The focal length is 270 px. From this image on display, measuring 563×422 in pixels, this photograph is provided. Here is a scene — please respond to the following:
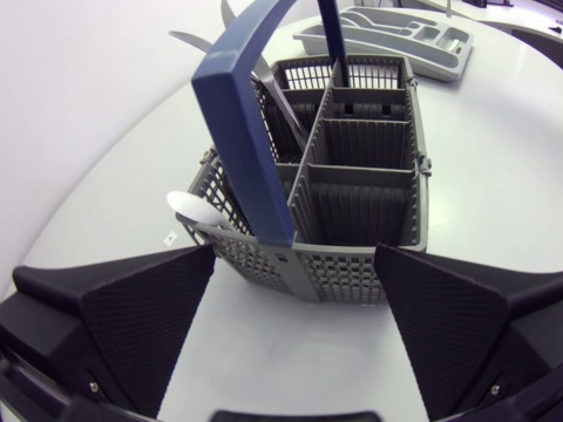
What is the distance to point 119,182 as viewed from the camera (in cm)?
42.6

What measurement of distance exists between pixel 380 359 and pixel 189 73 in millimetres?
738

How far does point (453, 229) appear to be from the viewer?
22.7 centimetres

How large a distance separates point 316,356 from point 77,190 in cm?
57.2

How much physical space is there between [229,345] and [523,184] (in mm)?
374

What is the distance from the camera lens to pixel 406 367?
0.564ft

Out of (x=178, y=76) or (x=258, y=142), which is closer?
(x=258, y=142)

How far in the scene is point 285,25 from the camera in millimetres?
805

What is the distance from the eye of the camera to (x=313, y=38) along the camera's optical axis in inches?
17.95

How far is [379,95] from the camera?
0.698 feet

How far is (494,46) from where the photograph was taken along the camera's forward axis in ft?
1.373

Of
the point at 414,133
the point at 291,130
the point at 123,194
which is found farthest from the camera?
the point at 123,194

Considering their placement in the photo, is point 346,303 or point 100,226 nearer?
point 346,303

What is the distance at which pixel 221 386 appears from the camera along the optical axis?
7.86 inches

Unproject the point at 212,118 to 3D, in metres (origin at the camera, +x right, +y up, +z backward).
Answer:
(-0.023, 0.030, -0.082)

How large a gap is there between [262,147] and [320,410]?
0.674 feet

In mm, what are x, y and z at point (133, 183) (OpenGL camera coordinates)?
(-257, 43, -408)

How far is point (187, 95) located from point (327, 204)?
52.3cm

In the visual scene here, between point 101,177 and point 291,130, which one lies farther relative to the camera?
point 101,177

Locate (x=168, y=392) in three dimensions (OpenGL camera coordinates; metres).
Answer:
(-0.114, -0.182, -0.202)

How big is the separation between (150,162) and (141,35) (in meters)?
0.343

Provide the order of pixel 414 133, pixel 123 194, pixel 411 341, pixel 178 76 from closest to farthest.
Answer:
pixel 411 341, pixel 414 133, pixel 123 194, pixel 178 76

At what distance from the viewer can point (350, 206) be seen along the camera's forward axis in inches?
7.29
